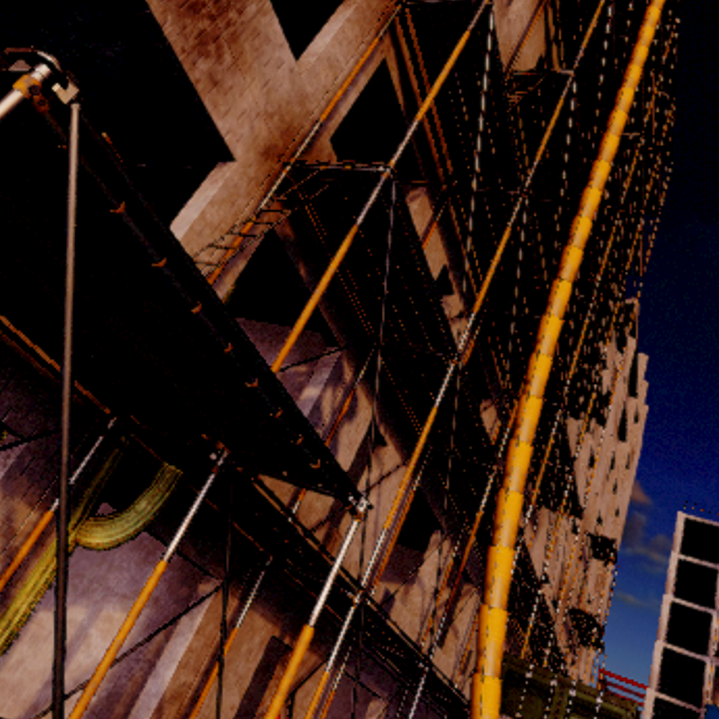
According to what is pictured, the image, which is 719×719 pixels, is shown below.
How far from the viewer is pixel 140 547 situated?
10.7 meters

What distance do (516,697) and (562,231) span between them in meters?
12.0

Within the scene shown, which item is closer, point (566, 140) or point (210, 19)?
point (210, 19)

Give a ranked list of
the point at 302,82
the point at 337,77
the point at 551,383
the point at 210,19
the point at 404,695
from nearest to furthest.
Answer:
the point at 210,19
the point at 302,82
the point at 337,77
the point at 404,695
the point at 551,383

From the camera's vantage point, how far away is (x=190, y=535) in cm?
872

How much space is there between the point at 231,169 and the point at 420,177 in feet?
18.3

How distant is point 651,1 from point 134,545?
67.5 feet

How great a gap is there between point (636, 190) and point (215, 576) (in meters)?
21.7

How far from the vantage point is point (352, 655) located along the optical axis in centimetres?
1366

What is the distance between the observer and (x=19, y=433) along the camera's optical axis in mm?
6321

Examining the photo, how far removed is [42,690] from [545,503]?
19270mm

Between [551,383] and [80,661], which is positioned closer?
[80,661]

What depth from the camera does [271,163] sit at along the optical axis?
8701 mm

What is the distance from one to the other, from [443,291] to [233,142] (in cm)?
816

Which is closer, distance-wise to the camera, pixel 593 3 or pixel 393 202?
pixel 393 202

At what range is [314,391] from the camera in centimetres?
1086

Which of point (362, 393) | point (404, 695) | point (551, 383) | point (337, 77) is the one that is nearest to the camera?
point (337, 77)

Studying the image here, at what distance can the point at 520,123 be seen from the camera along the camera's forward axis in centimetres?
1721

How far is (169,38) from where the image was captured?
6.87 metres

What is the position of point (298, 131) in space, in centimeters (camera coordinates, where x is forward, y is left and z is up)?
(907, 85, 323)

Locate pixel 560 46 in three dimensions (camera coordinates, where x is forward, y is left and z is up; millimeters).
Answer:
(18372, -5776, 9063)

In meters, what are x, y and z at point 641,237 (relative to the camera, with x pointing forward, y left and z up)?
(27.38, -11.79, 5.21)

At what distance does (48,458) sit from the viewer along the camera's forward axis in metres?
6.65
